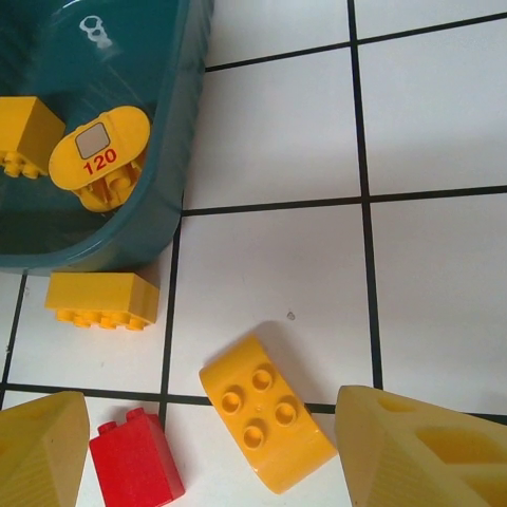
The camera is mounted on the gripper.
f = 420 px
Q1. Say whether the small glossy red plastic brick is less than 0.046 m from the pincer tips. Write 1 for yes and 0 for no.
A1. 0

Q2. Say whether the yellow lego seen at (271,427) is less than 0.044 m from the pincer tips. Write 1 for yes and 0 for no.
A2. 0

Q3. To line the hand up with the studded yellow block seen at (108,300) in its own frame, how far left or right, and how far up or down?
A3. left by 0.046 m; down by 0.034 m

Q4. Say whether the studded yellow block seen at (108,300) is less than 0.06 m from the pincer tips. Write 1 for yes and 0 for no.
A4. 0

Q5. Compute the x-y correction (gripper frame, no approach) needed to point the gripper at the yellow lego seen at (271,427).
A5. right by 0.027 m; down by 0.066 m

